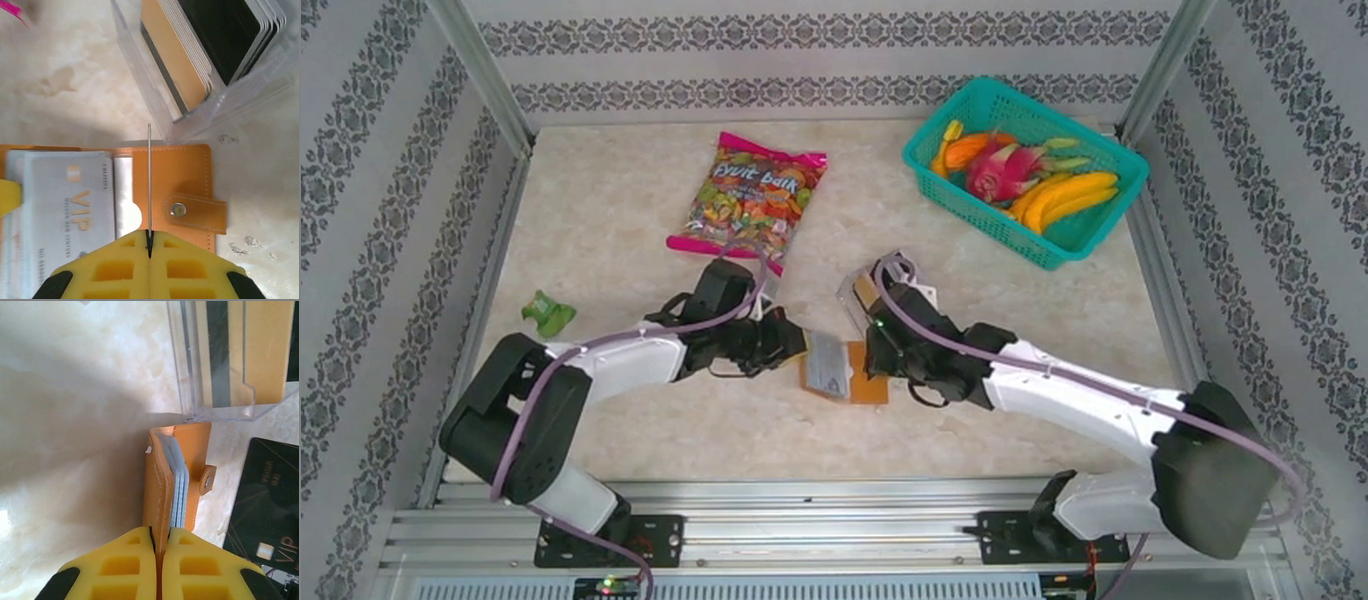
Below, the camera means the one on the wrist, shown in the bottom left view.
(1) What is the distance that the fingertips are from the black card at pixel (286, 488)?
Solution: Approximately 10.0 cm.
